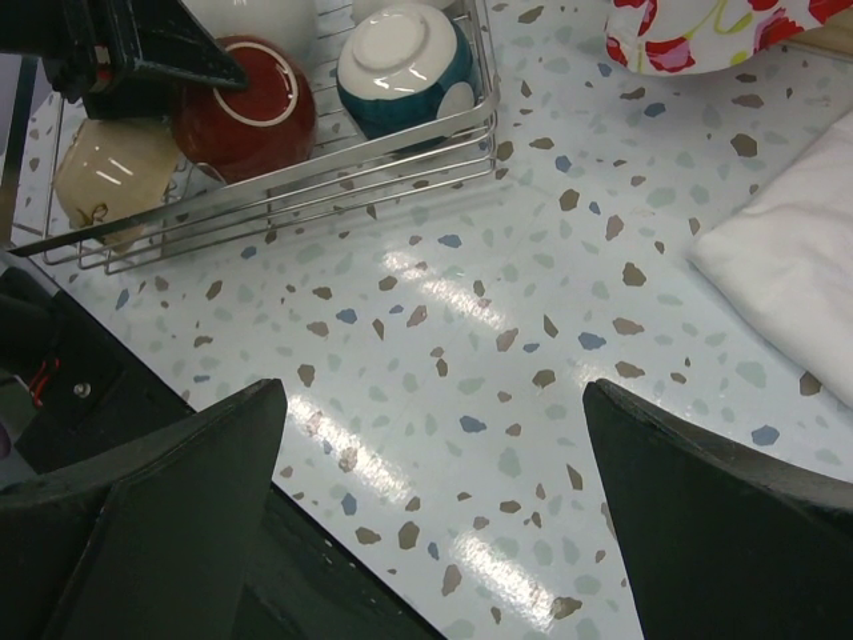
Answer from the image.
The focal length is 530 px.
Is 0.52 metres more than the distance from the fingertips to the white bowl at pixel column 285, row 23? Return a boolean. true
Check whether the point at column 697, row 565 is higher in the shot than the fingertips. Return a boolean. false
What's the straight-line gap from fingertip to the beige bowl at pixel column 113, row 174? 0.361 metres
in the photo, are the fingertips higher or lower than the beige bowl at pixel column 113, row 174 lower
